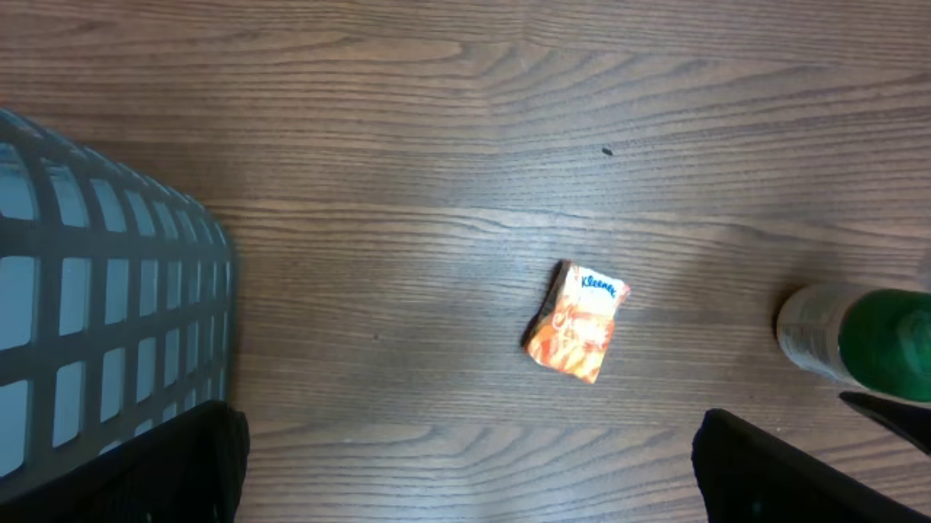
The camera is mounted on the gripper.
Query: How far into the scene is the bottle located at x=851, y=327, counting from the camera? Answer in mm. Reply in plain English.
Result: The camera is 292 mm from the bottle located at x=851, y=327.
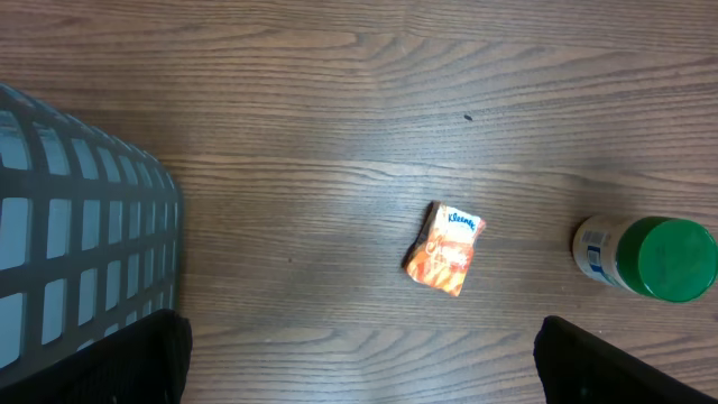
Query: How far into the scene is the bottle located at x=649, y=254, counting from the camera? Answer in mm. Reply in plain English.
Result: The camera is 276 mm from the bottle located at x=649, y=254.
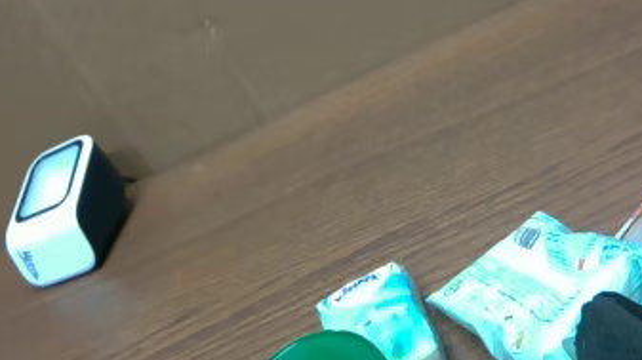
Query: How far into the scene is the white barcode scanner located at x=67, y=220, counting from the camera? Answer in mm. Reply in plain English.
Result: The camera is 556 mm from the white barcode scanner located at x=67, y=220.
